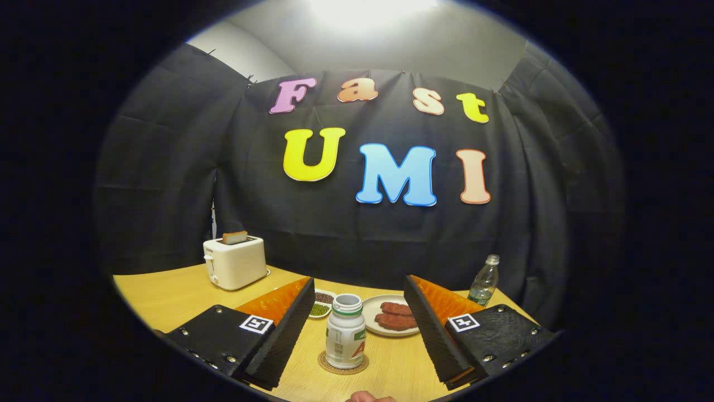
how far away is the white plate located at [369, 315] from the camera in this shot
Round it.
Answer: 15 in
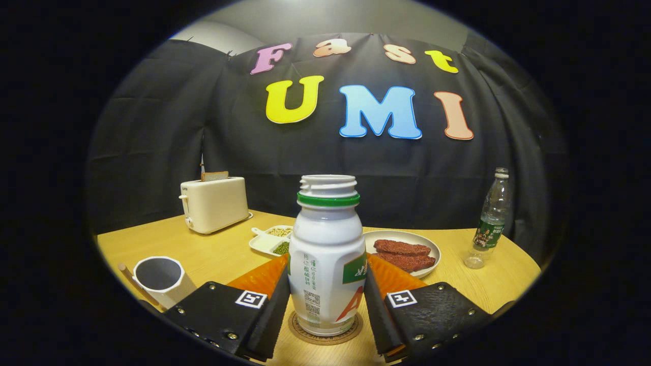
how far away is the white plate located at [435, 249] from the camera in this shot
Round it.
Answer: 11 in
